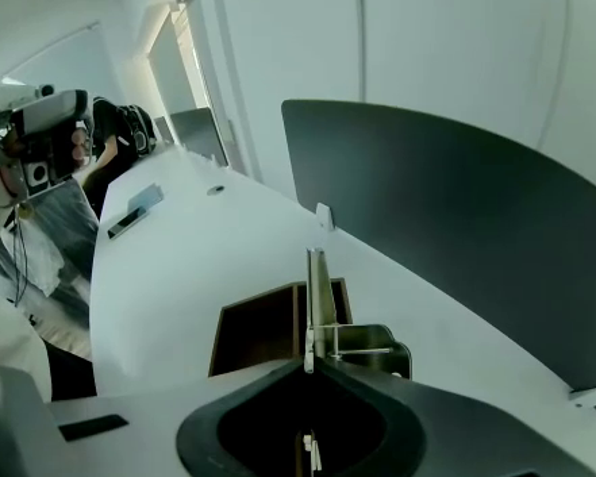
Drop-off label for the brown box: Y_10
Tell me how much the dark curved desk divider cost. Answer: Can't tell from the photo.
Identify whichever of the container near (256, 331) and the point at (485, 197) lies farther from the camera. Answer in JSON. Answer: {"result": "container near (256, 331)"}
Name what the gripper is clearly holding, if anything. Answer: Nothing clearly held.
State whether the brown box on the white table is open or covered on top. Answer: Open on top.
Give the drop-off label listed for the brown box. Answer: The drop-off label for the brown box is Y_10.
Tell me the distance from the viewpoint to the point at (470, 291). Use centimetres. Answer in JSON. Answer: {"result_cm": 24.3}
